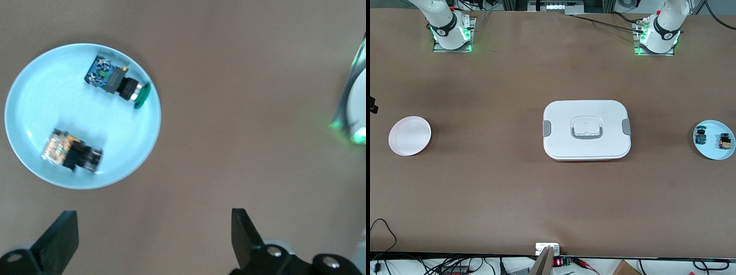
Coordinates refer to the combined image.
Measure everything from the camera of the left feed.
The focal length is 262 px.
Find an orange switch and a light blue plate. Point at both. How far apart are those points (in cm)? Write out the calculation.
Orange switch: at (70, 150), depth ≈ 31.5 cm
Light blue plate: at (38, 90), depth ≈ 31.2 cm
Difference in the image plane ≈ 8.1 cm
Depth difference = 31.5 − 31.2 = 0.3 cm
Distance = √(difference in the image plane² + depth difference²) = √(8.1² + 0.3²) = 8.1 cm
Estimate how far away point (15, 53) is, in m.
0.298
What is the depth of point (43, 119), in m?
0.320
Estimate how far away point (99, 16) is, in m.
0.323
